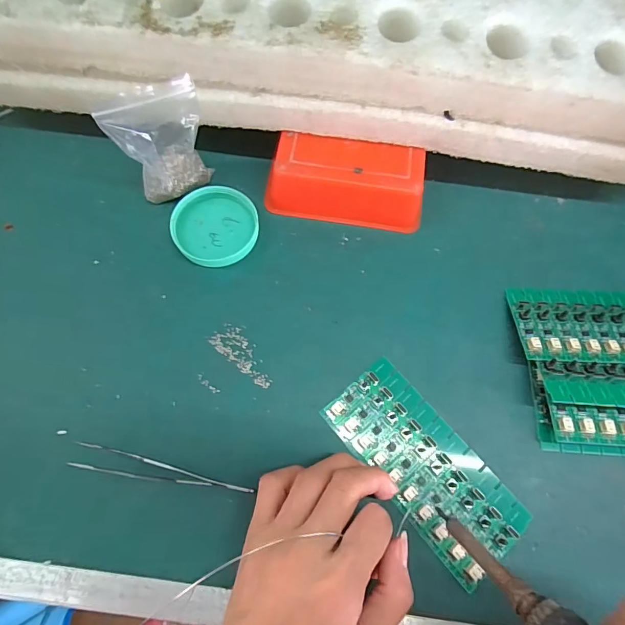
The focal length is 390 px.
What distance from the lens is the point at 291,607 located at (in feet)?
0.608

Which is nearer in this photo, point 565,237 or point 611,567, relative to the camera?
point 611,567

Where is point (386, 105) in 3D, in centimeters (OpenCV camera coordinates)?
(5.2, -14.6, 27.7)

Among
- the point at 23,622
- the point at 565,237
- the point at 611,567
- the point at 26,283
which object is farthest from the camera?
the point at 23,622

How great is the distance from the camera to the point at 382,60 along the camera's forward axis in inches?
9.65

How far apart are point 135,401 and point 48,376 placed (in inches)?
2.44

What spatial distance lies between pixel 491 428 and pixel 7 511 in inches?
12.53

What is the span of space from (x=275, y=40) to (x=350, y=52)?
0.047 m

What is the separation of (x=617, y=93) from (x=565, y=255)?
0.120 m

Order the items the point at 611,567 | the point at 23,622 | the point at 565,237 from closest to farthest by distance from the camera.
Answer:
the point at 611,567
the point at 565,237
the point at 23,622

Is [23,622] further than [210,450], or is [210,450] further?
[23,622]

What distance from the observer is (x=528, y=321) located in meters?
0.290

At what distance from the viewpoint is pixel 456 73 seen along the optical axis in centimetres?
24.5

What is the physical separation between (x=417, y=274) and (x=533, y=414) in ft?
0.428

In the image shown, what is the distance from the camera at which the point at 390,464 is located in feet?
0.860

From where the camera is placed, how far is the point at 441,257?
12.54 inches

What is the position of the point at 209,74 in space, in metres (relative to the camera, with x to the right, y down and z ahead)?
(-0.072, -0.166, 0.274)

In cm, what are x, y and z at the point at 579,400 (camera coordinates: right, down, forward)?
(17.6, 5.8, 25.8)

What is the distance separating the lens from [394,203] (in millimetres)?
299

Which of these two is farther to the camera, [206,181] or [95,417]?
[206,181]

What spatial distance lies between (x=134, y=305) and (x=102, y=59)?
0.563ft

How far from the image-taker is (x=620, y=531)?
254 mm

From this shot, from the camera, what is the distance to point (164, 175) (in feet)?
1.018
